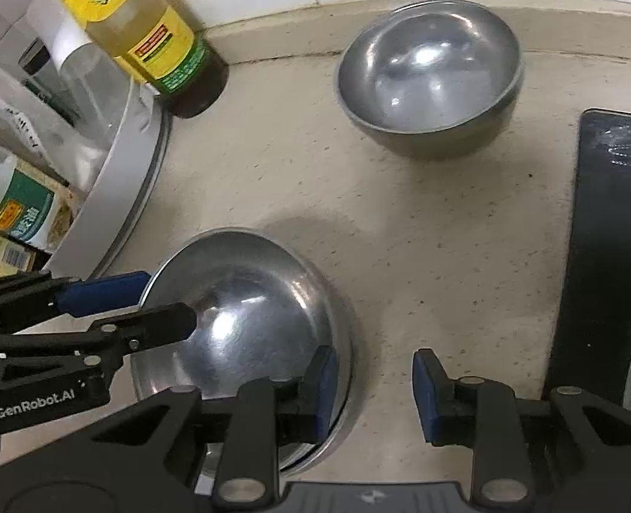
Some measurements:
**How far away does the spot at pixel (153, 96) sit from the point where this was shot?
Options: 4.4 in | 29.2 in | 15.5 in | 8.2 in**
15.5 in

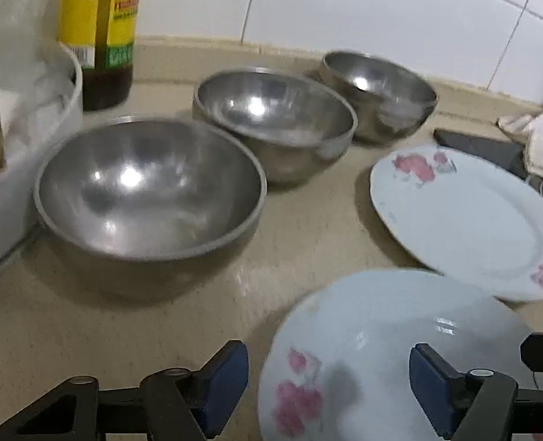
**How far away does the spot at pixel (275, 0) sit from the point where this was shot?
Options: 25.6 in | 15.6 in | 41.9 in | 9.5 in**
15.6 in

